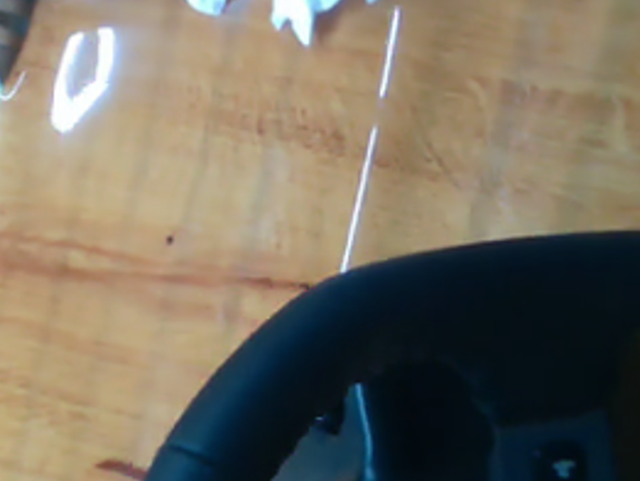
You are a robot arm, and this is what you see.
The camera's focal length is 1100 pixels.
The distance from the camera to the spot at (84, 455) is 60.5 centimetres.
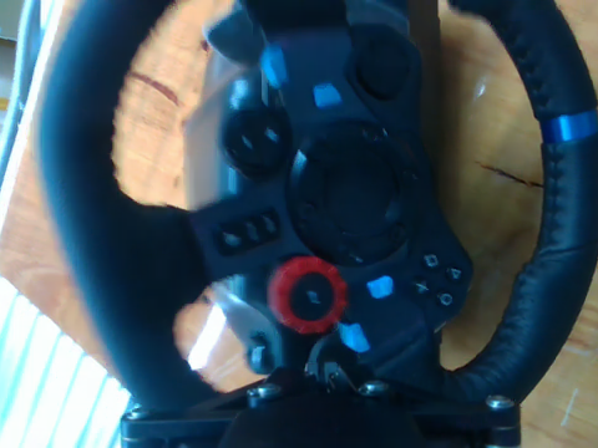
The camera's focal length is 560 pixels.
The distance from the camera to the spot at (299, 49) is 25.8 centimetres.
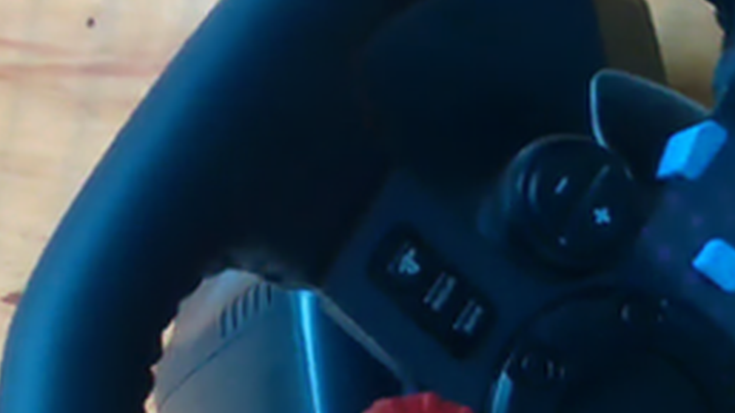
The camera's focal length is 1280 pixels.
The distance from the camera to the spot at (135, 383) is 23.8 centimetres.
